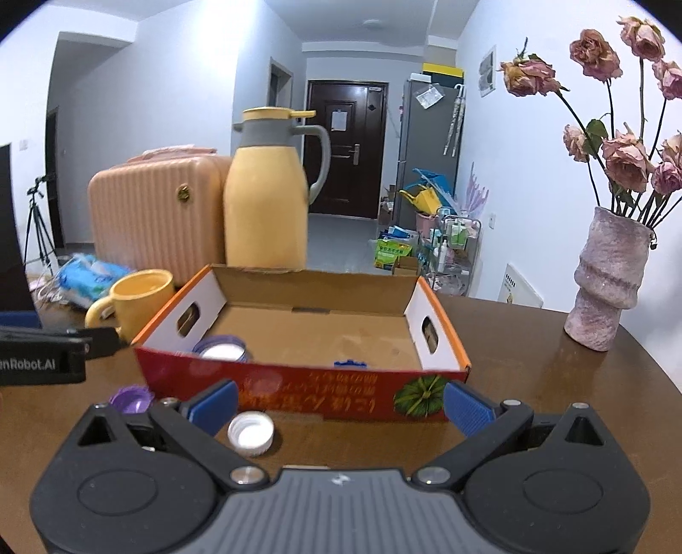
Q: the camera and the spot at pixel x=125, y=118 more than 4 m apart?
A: No
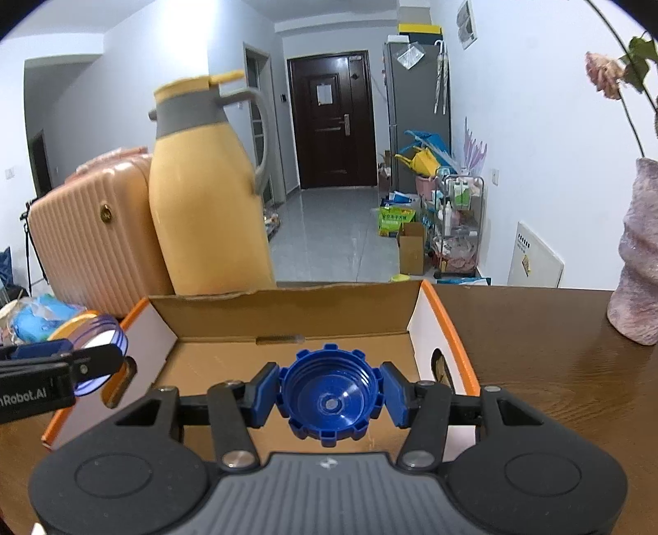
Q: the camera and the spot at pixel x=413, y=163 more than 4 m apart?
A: No
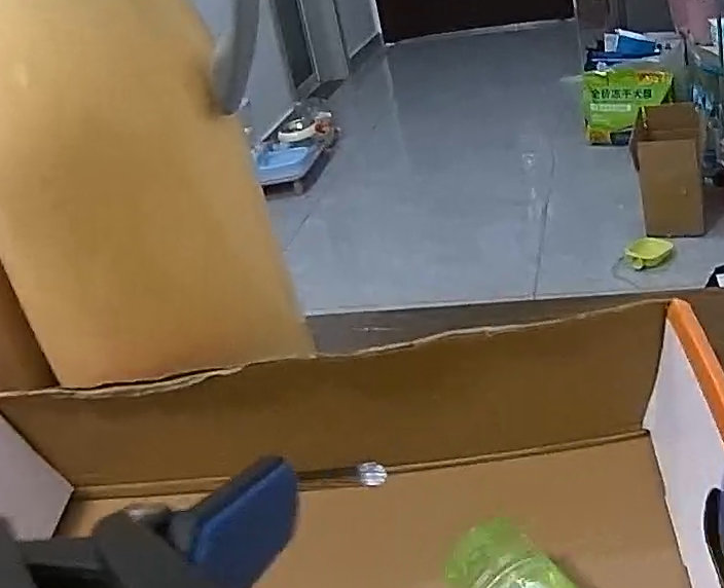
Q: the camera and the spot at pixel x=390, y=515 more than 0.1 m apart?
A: Yes
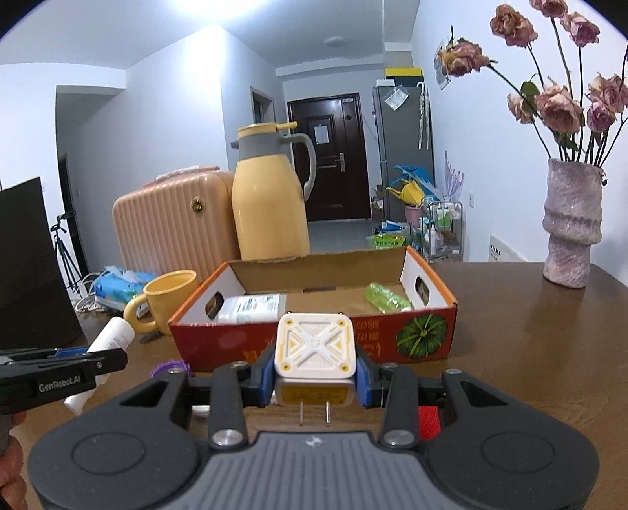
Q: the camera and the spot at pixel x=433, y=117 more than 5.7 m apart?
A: No
